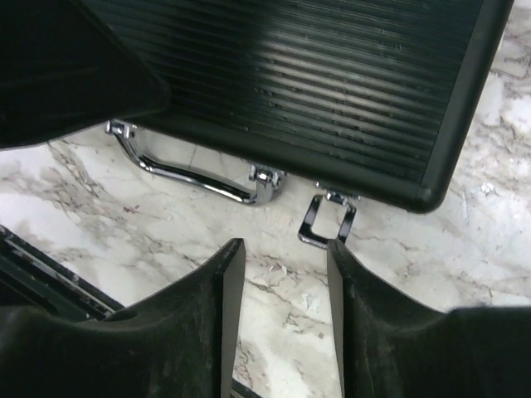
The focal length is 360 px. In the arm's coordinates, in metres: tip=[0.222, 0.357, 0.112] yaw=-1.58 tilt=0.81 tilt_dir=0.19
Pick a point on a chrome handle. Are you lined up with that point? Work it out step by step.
Chrome handle: at (192, 176)
Where the gripper would land if it went straight down: (306, 230)
Error right in the image ~ -0.091 m
Error up in the image ~ 0.028 m
Image right, in the arm's axes = (cos(yaw), sin(yaw)) = (cos(-1.58), sin(-1.58)) = (-0.009, -1.000)
Image up, in the arm's axes = (-sin(yaw), cos(yaw)) = (1.000, -0.009)
Move = error right * image right + error up * image up = -0.091 * (-0.009, -1.000) + 0.028 * (1.000, -0.009) = (0.029, 0.091) m
Goal = tip + move = (0.222, 0.357) + (0.029, 0.091) = (0.251, 0.448) m
Distance to move = sqrt(0.029**2 + 0.091**2) = 0.096 m
Lined up (within 0.02 m)? 0.096 >= 0.02, so no
